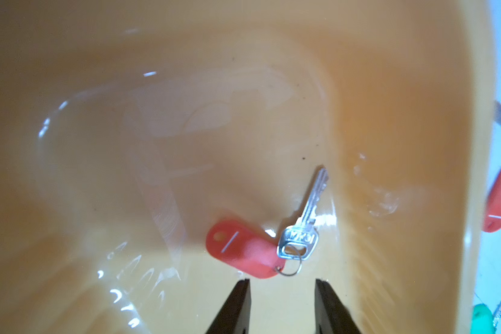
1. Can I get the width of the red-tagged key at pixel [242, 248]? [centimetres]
The red-tagged key at pixel [242, 248]: about 2.3 centimetres.
